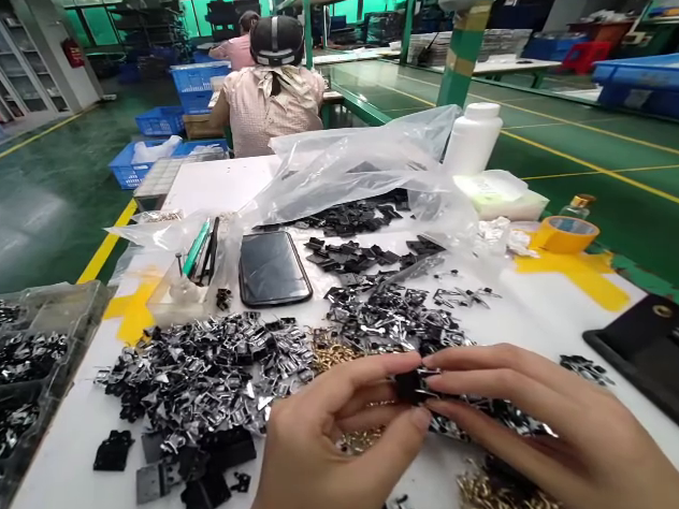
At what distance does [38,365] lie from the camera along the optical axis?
1.398 ft

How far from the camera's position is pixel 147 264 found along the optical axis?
17.47 inches

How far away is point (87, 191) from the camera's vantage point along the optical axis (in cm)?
201.8

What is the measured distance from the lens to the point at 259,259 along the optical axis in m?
0.520

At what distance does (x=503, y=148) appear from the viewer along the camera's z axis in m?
0.909

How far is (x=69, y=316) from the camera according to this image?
0.530 m

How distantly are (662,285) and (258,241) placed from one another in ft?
1.626

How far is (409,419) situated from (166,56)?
8.163 metres

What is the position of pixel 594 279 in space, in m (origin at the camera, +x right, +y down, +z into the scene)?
(0.283, 0.032, 0.466)

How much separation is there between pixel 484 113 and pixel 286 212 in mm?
393

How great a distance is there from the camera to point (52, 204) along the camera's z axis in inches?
77.63

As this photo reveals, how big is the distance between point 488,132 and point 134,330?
0.623 m

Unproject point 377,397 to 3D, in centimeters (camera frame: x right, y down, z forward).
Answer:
(1.9, 10.8, 22.5)

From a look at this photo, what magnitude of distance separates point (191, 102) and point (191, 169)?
8.245ft

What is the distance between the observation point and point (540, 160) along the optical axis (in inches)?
32.94

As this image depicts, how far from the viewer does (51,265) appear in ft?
4.988

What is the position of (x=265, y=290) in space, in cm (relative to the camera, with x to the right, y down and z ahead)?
(-11.0, 7.0, 50.1)

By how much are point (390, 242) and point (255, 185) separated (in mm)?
355
